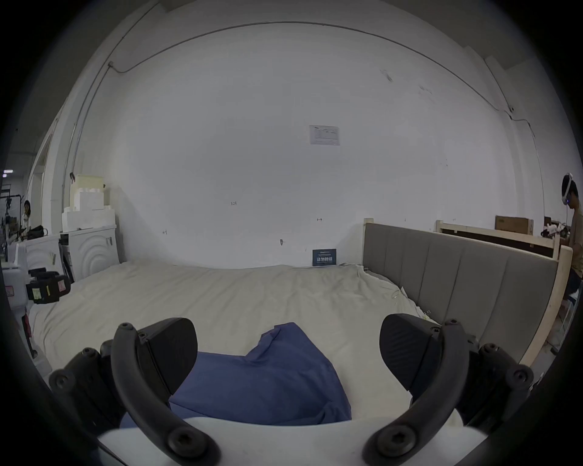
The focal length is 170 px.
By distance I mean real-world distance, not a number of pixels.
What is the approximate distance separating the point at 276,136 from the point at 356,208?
2.572 feet

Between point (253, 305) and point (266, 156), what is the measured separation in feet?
3.172

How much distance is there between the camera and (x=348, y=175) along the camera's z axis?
1.163 m

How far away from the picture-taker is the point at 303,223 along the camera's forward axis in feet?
3.930

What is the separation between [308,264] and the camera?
48.39 inches

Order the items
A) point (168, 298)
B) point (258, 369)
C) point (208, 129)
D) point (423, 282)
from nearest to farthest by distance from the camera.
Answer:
point (258, 369), point (423, 282), point (168, 298), point (208, 129)

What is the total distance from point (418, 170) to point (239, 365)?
1708 millimetres

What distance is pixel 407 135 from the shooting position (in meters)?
1.113

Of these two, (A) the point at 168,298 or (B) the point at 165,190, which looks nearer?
(A) the point at 168,298

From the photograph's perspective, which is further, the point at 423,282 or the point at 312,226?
the point at 312,226

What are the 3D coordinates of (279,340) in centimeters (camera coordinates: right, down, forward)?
(-3.6, 31.4, 44.5)

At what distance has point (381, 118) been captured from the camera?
1097 millimetres

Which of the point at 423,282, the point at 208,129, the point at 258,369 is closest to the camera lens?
the point at 258,369

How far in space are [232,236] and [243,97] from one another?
1.109 metres

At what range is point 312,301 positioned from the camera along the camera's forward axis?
0.682 meters

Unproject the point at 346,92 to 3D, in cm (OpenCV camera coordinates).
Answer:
(44.5, -116.3, 106.4)

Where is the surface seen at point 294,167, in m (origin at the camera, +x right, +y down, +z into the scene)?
(0.021, -0.460, 1.152)

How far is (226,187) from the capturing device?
1.154 m

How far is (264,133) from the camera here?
1.114 meters

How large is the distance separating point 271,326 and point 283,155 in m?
1.058

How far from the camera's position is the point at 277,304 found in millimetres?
666

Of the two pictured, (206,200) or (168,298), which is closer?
(168,298)

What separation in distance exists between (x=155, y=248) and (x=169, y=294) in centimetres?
79.8
